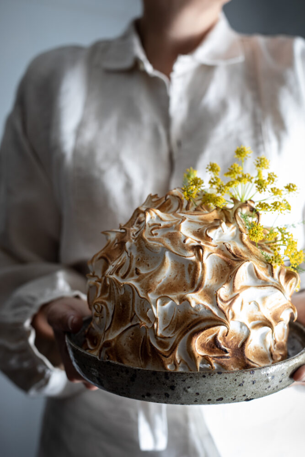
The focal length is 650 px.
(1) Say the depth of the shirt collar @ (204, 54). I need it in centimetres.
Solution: 80.6 cm
